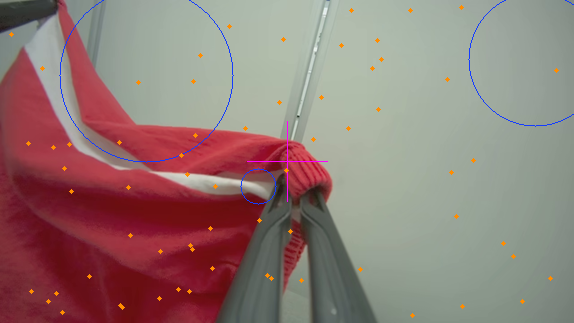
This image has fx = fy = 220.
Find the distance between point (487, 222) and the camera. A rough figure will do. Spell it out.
Sixty-one centimetres.

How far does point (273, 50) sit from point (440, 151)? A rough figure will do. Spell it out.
Sixty-two centimetres.

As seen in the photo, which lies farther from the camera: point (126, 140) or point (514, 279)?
Point (514, 279).

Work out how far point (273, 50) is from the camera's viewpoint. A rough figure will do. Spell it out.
Seventy-five centimetres.

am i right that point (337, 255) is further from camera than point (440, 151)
No.

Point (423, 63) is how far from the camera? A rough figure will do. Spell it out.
Sixty-four centimetres.

